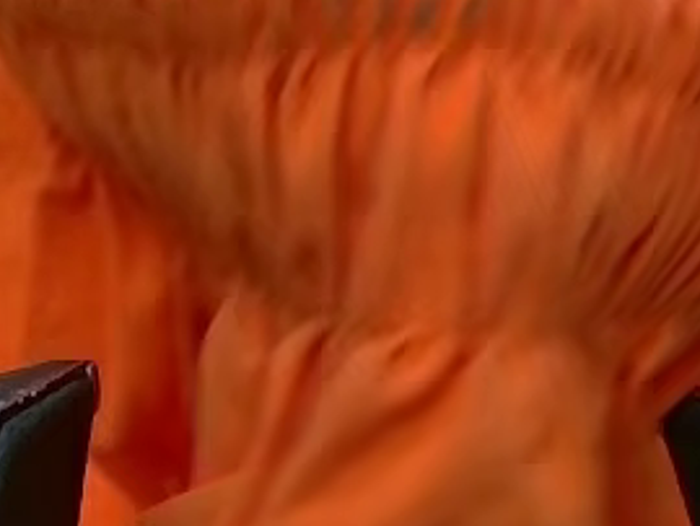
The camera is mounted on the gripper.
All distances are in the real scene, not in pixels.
Prompt: Point (592, 371) and point (597, 130): distance? A rough figure will do.
Response: about 2cm

Prompt: Please tell me the depth of point (247, 99) as seen from the camera. A rough figure will do.
Response: about 8cm

Prompt: So how far away from us is point (592, 371) in this picture? A rough figure will do.
Response: about 9cm

Prompt: what is distance of point (597, 130) to the camera
A rough figure will do.
Response: about 8cm

Prompt: So how far away from us is point (470, 509) in this picture? A rough figure will do.
Response: about 8cm

Prompt: Depth of point (242, 63) from the viewer? A rough figure will do.
Response: about 8cm

